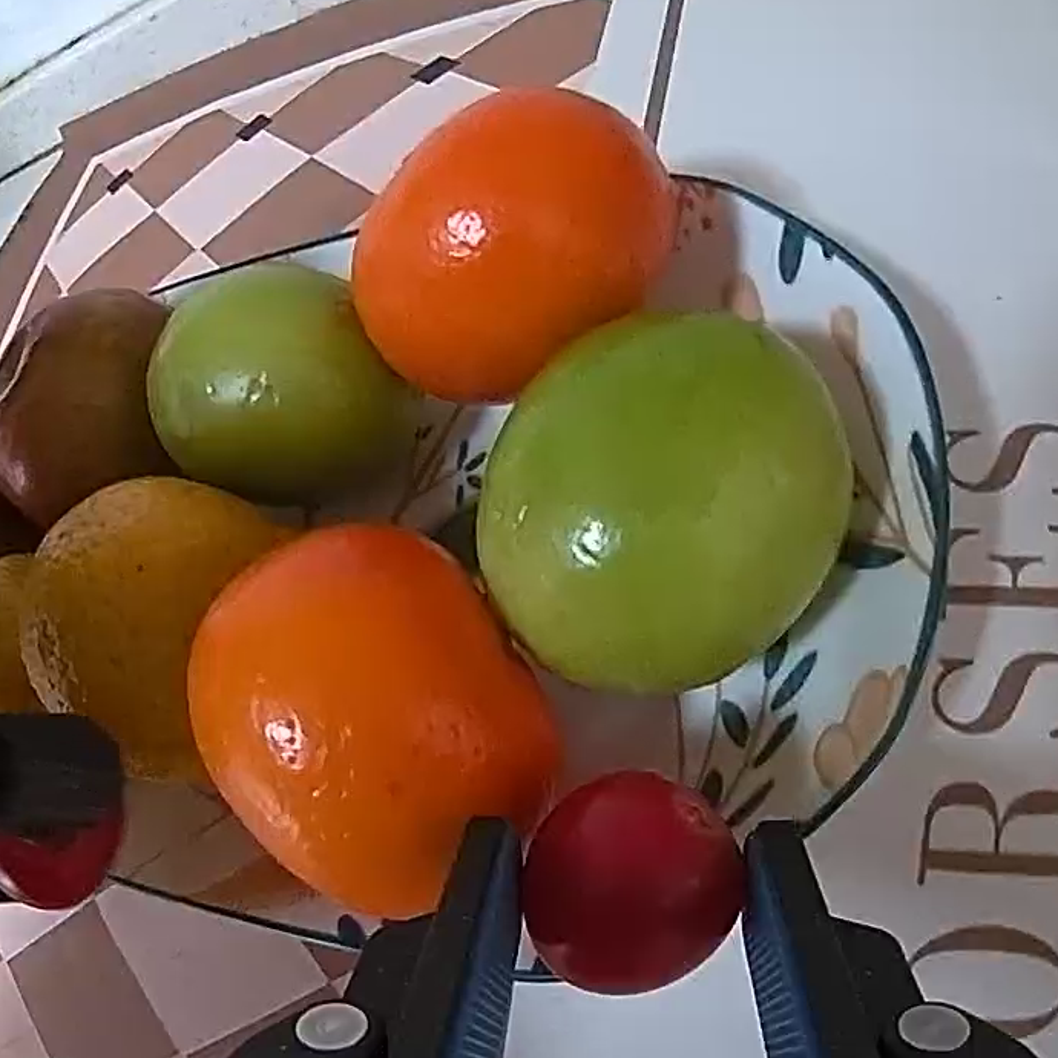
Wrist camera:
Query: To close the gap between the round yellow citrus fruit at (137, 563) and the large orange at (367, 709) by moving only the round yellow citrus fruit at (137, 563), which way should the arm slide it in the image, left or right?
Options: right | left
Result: right
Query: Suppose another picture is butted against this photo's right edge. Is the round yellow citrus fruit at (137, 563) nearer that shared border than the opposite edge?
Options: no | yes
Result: no
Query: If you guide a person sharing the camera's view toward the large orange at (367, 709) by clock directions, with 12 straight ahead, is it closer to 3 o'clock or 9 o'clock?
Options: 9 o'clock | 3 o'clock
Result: 9 o'clock
